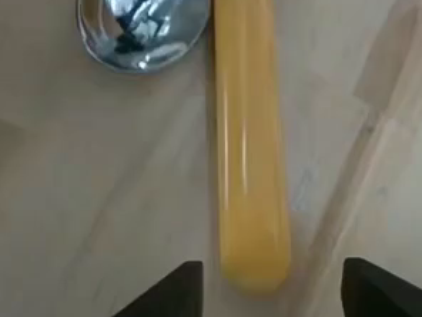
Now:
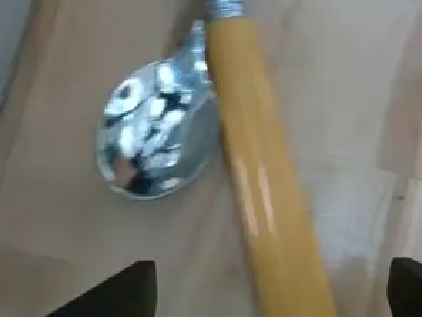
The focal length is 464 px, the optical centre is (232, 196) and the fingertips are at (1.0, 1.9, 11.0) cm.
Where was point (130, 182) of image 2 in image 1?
[115, 39]
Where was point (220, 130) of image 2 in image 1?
[210, 20]
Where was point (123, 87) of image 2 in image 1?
out of view
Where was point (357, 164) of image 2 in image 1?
[336, 87]
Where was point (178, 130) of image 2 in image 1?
[170, 3]
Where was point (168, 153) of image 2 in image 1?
[158, 23]
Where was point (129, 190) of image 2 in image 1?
[111, 50]
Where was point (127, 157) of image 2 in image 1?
[115, 15]
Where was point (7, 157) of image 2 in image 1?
out of view
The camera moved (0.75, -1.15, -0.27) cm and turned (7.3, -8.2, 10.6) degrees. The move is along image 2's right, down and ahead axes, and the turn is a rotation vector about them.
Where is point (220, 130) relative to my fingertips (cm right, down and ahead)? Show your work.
In image 1: (210, 20)
Lens distortion: small
Without the rotation = (210, 20) rotated by (-7.3, 8.2, -10.6) degrees = (250, 85)
Shift in y = 85 − 130 = -45 px
Pixels from centre = 85 − 196 = -111 px
Depth = (focal length × move down − pixels from centre × move ahead) ÷ shift = (464 × (-1.15) − (-111) × (-0.27)) ÷ (-45) = (-533.6 − 29.97) ÷ (-45) = -563.57 ÷ (-45) = 12.5 cm
Right of the camera = (x − centre x) × depth ÷ focal length = (220 − 232) × 12.5 ÷ 464 = -0.3 cm
Down from the camera = (y − centre y) × depth ÷ focal length = (130 − 196) × 12.5 ÷ 464 = -1.8 cm
From the fingertips = (right, down, depth) − fingertips = (-0.3, -1.8, 12.5) − (1.0, 1.9, 11.0) = (-1.3, -3.7, 1.5) cm
Between the fingers? no
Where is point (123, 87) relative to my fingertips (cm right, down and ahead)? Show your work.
In image 1: out of view, so can't triangulate
Depth by eye ≈ 11.9 cm
Right of the camera = (x − centre x) × depth ÷ focal length = (123 − 232) × 11.9 ÷ 464 = -2.8 cm
Down from the camera = (y − centre y) × depth ÷ focal length = (87 − 196) × 11.9 ÷ 464 = -2.8 cm
From the fingertips = (right, down, depth) − fingertips = (-2.8, -2.8, 11.9) − (1.0, 1.9, 11.0) = (-3.8, -4.7, 0.9) cm
Between the fingers? no
